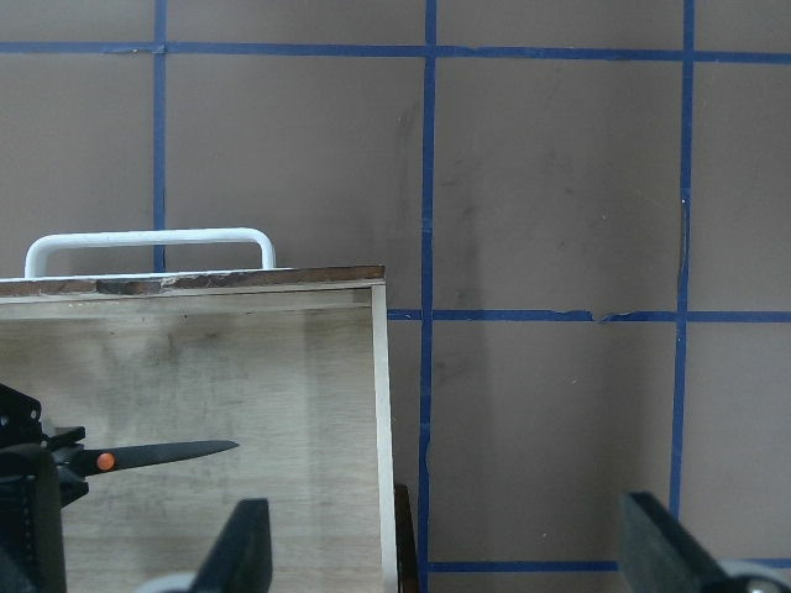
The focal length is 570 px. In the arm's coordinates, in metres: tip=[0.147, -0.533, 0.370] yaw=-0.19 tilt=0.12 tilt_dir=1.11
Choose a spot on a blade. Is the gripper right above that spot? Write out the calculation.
Blade: at (92, 462)
Spot straight below the gripper: (402, 366)
Gap right in the image ≈ -0.200 m
Gap up in the image ≈ -0.040 m
Image right, in the arm's axes = (cos(yaw), sin(yaw)) = (cos(-0.19), sin(-0.19)) = (0.982, -0.189)
Image up, in the arm's axes = (-sin(yaw), cos(yaw)) = (0.189, 0.982)
Move = gap right × image right + gap up × image up = -0.200 × (0.982, -0.189) + (-0.040) × (0.189, 0.982) = (-0.204, -0.001) m
Target = tip + move = (0.147, -0.533) + (-0.204, -0.001) = (-0.057, -0.534) m
Length of the move = √((-0.204)² + (-0.001)²) = 0.204 m
Lined up (within 0.02 m)? 0.204 ≥ 0.02, so no
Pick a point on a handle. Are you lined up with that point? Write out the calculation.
Handle: at (51, 243)
Spot straight below the gripper: (402, 366)
Gap right in the image ≈ -0.235 m
Gap up in the image ≈ 0.101 m
Image right, in the arm's axes = (cos(yaw), sin(yaw)) = (cos(-0.19), sin(-0.19)) = (0.982, -0.189)
Image up, in the arm's axes = (-sin(yaw), cos(yaw)) = (0.189, 0.982)
Move = gap right × image right + gap up × image up = -0.235 × (0.982, -0.189) + 0.101 × (0.189, 0.982) = (-0.212, 0.144) m
Target = tip + move = (0.147, -0.533) + (-0.212, 0.144) = (-0.065, -0.389) m
Length of the move = √((-0.212)² + 0.144²) = 0.256 m
Lined up (within 0.02 m)? 0.256 ≥ 0.02, so no
